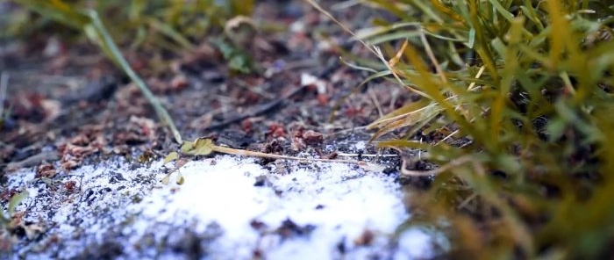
In this image, the depth of the dry plant stem at pixel (276, 155) is roughly 0.35 m.
